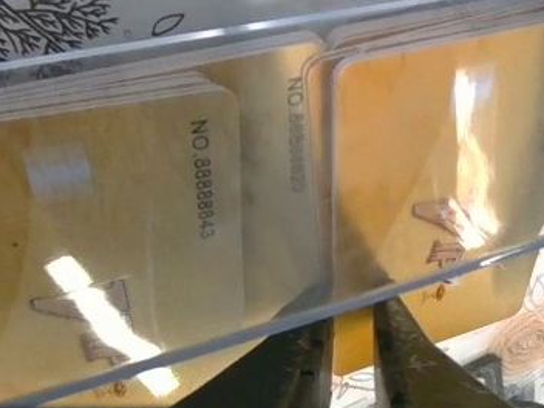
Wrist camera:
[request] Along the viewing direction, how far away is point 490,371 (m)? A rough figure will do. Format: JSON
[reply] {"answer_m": 0.22}
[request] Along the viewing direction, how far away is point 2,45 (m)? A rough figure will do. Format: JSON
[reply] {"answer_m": 0.10}
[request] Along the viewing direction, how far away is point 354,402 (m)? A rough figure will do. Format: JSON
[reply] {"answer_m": 0.20}
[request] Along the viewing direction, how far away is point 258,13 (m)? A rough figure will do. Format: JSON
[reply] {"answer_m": 0.11}
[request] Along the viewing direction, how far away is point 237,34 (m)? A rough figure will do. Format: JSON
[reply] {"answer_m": 0.11}
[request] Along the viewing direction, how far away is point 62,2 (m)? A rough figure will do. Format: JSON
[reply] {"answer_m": 0.10}
